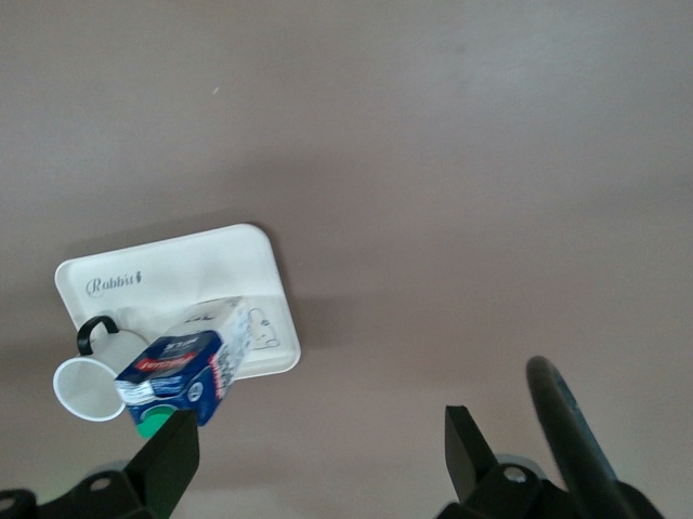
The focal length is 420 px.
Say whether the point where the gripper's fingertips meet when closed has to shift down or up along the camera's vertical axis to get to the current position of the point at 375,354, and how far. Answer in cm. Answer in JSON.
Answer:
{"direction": "down", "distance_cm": 7.1}

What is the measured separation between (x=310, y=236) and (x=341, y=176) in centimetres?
8.7

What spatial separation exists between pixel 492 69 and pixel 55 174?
55.0 cm

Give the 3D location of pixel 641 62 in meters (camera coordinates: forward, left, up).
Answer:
(0.450, -0.317, 0.216)

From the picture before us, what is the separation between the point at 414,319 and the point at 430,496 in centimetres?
32.0

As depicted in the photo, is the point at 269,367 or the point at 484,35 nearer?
the point at 484,35

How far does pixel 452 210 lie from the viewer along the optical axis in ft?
1.695

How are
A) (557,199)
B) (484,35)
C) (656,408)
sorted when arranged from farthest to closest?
1. (656,408)
2. (557,199)
3. (484,35)

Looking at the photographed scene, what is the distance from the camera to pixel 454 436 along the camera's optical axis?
13.4 cm

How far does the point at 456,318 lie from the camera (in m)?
0.564

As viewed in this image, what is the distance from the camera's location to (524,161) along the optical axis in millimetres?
492

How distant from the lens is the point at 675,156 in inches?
18.85

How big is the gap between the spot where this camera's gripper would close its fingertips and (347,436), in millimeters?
519

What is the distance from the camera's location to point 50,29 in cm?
47.8

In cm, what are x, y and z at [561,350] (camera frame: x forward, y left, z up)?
(56.9, -29.0, -12.3)

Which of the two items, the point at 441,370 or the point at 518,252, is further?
the point at 441,370

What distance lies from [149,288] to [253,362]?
6.99 inches

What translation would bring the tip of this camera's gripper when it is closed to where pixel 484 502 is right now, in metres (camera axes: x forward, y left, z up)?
(-0.071, -0.041, 0.006)

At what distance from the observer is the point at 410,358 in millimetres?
588

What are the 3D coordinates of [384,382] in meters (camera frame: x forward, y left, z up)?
(0.604, -0.052, -0.175)

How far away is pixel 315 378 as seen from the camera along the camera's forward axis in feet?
1.999

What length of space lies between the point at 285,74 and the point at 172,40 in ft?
0.438

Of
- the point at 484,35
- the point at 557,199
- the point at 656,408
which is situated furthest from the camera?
the point at 656,408

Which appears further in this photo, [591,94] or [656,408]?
[656,408]

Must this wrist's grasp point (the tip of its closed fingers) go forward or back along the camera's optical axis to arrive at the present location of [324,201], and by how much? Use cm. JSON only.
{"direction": "forward", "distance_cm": 36.0}

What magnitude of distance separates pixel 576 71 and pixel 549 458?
21.28 inches

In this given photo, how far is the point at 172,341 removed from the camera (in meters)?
0.461
